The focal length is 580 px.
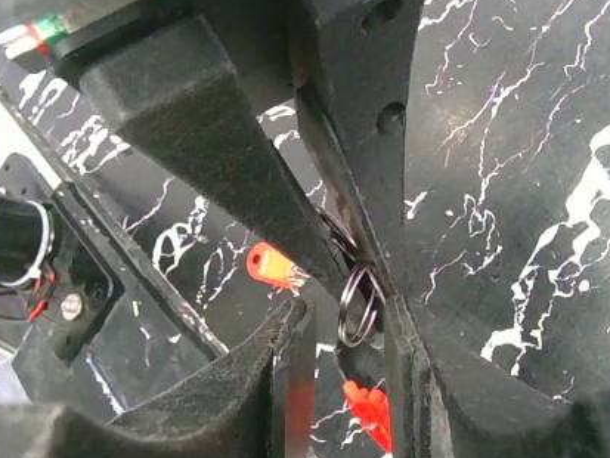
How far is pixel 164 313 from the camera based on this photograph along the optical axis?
378 millimetres

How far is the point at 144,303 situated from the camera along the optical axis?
0.391 metres

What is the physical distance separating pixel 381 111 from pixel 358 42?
0.086 ft

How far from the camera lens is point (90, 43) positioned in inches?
3.51

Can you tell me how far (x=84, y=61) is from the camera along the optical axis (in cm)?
9.1

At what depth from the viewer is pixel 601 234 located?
0.237 metres

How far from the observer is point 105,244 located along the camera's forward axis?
0.424 metres

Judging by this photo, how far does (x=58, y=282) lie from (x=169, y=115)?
0.379 meters

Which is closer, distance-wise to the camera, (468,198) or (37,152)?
(468,198)

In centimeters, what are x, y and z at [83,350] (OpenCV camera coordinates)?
(-15.0, 8.3, 41.1)

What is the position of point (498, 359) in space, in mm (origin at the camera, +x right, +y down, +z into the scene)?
(86, 58, 250)

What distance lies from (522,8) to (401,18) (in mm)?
216

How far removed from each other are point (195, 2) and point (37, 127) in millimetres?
469

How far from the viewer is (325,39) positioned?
96 millimetres

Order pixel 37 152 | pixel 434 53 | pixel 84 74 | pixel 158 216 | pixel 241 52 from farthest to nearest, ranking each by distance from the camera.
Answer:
pixel 37 152 > pixel 158 216 > pixel 434 53 > pixel 241 52 > pixel 84 74

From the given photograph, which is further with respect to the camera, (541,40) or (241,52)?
(541,40)

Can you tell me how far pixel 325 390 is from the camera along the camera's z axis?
296 millimetres

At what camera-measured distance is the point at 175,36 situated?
3.58 inches

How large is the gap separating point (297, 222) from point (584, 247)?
159 mm

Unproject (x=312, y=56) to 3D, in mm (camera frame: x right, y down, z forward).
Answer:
(2, -32, 108)

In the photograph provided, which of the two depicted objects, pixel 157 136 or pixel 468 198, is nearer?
pixel 157 136

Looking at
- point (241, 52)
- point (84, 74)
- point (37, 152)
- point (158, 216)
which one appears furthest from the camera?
point (37, 152)

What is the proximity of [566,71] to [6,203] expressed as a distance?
0.371m
